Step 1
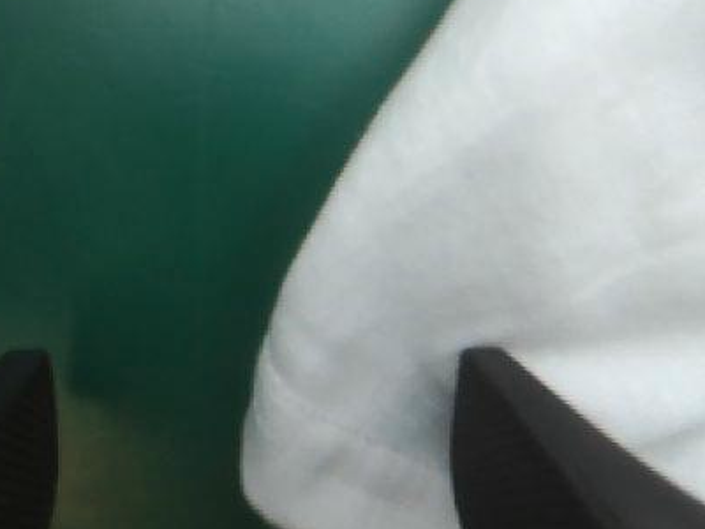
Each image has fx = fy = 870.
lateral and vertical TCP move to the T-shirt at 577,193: Right: 4 centimetres / up: 3 centimetres.
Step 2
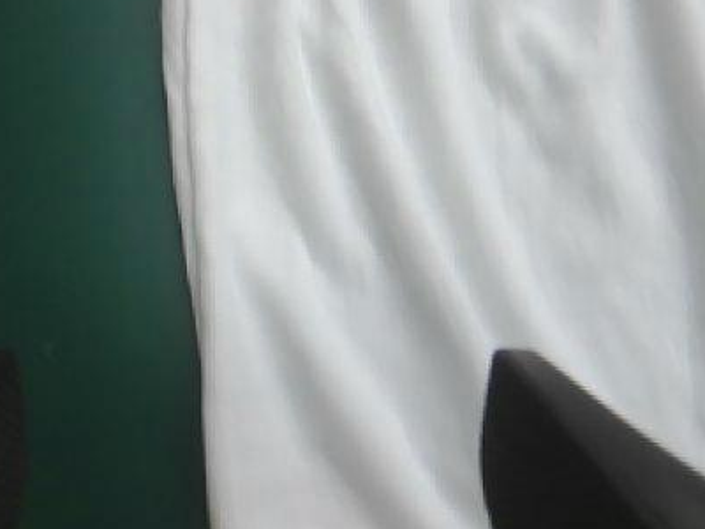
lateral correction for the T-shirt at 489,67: Right: 7 centimetres.
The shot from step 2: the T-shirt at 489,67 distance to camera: 27 centimetres.
